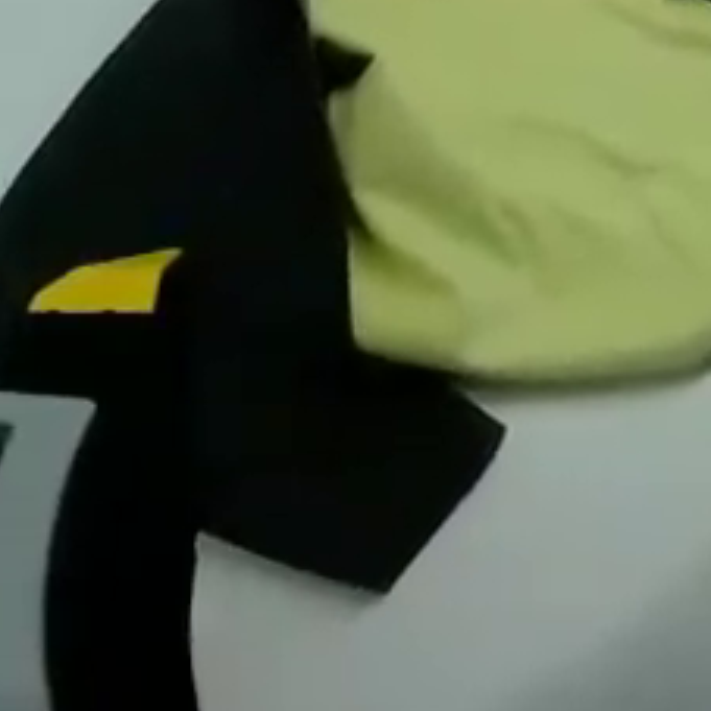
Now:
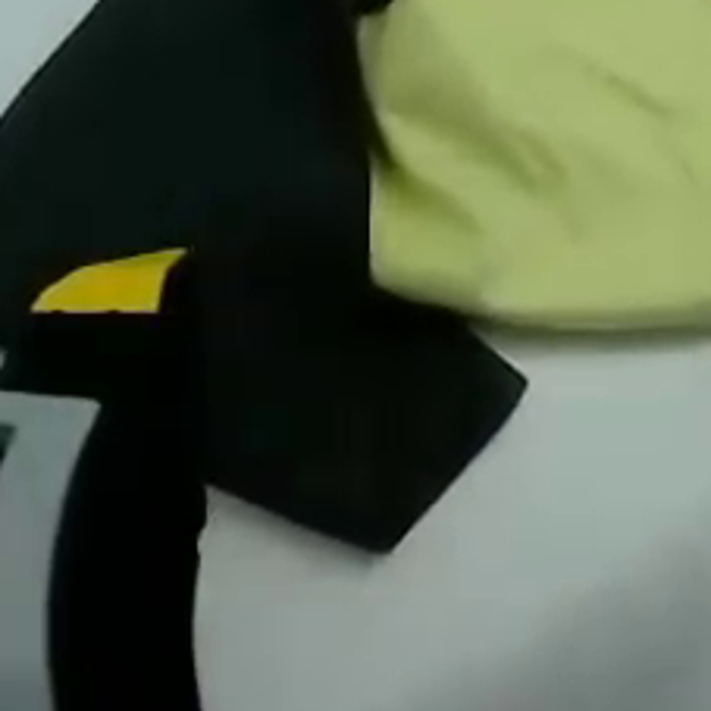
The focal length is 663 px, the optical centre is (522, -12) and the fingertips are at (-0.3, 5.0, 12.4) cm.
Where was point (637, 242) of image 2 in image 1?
[607, 295]
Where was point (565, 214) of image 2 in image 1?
[536, 272]
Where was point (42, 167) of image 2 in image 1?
[40, 240]
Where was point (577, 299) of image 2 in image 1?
[552, 352]
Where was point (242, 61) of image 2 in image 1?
[222, 140]
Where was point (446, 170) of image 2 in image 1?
[420, 238]
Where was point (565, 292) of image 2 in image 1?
[540, 346]
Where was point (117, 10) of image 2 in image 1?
[102, 93]
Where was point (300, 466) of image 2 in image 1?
[293, 515]
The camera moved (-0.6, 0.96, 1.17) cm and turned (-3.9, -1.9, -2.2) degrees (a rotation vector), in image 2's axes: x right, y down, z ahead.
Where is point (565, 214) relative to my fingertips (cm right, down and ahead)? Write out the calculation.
In image 1: (536, 272)
Lens distortion: too large to triangulate
Estimated depth ~ 20.4 cm
Right of the camera ~ 1.4 cm
Down from the camera ~ 7.3 cm
Offset = (right, down, depth) - fingertips = (1.4, 7.3, 20.4) - (-0.3, 5.0, 12.4) = (1.7, 2.3, 8.0) cm
Between the fingers? no
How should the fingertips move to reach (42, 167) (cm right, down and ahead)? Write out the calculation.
In image 1: (40, 240)
Lens distortion: too large to triangulate
Estimated depth ~ 13.1 cm
Right of the camera ~ -12.2 cm
Down from the camera ~ 4.6 cm
Offset = (right, down, depth) - fingertips = (-12.2, 4.6, 13.1) - (-0.3, 5.0, 12.4) = (-11.9, -0.4, 0.7) cm
Between the fingers? no
